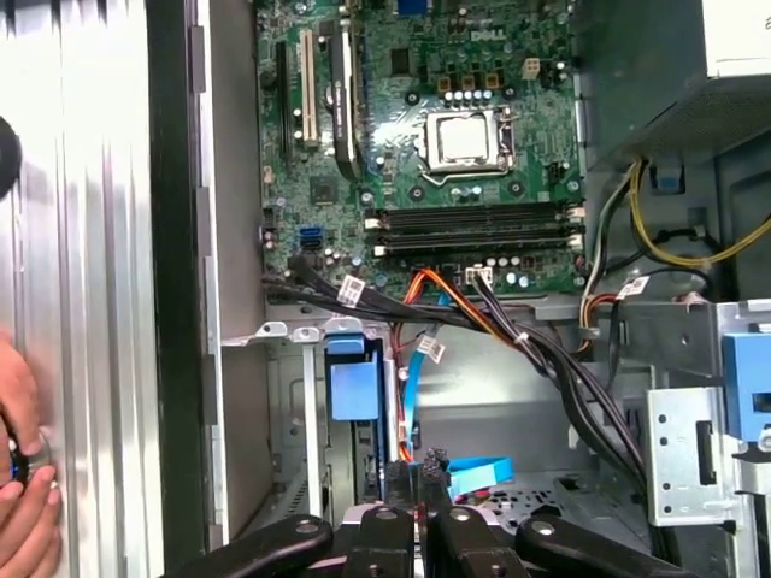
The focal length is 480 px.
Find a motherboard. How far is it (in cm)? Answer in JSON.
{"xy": [418, 139], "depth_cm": 36.7}
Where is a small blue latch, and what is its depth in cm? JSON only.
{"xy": [745, 349], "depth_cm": 20.3}
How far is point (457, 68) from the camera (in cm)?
36.8
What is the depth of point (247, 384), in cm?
32.6
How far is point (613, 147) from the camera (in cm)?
32.3
